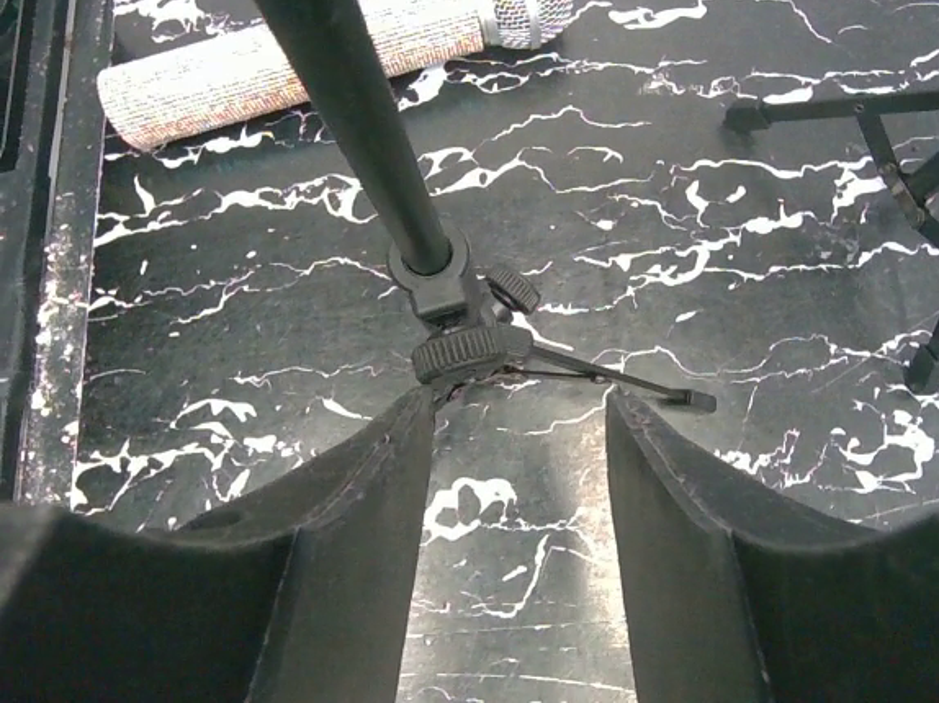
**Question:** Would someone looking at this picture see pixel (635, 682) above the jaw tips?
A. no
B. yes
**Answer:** A

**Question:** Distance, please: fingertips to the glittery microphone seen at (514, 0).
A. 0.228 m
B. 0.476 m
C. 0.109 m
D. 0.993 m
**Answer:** A

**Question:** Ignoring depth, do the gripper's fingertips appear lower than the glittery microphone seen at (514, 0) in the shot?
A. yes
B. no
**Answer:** A

